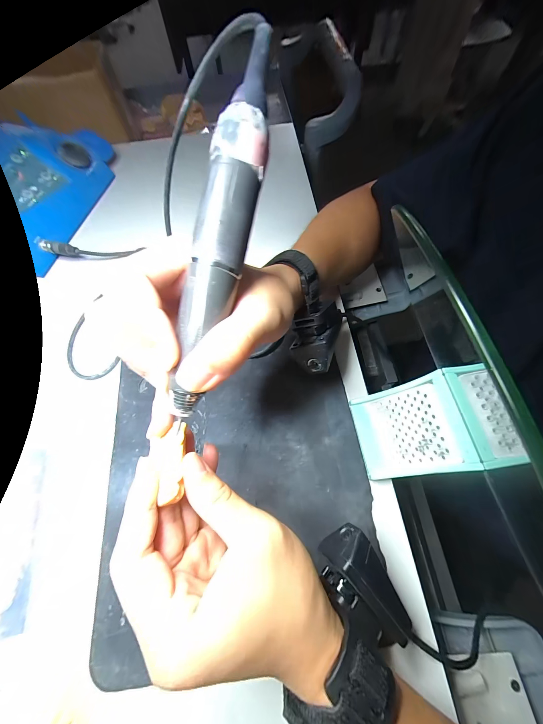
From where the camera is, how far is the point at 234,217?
116 mm

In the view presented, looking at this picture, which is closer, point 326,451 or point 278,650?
point 278,650

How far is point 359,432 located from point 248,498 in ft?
0.416

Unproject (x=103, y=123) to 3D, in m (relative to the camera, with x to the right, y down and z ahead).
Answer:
(-0.364, -0.517, 0.553)

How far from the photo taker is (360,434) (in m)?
0.264

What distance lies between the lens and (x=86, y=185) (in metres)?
0.398

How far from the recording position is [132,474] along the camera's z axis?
24.9 cm

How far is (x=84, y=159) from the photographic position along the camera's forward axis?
0.405 meters

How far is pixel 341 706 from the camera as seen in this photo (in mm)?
119

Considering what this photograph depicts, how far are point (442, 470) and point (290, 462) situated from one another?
0.410 ft

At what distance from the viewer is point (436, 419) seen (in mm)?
210

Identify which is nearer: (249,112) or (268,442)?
(249,112)

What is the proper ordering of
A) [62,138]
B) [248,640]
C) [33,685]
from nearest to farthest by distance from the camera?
[248,640], [33,685], [62,138]

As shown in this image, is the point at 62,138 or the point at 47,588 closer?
the point at 47,588

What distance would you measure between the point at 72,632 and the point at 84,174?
0.560m

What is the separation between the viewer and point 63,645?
200mm

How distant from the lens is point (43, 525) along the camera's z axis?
0.767 ft

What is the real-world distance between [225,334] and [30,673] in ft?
1.012

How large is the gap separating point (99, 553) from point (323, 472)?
211mm

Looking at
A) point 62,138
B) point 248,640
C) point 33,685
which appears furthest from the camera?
point 62,138

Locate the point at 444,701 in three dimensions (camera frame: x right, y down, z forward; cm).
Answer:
(11.9, 23.4, 17.6)

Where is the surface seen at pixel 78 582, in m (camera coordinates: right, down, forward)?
(-0.164, 0.188, 0.217)

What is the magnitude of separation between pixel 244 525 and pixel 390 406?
0.565 feet
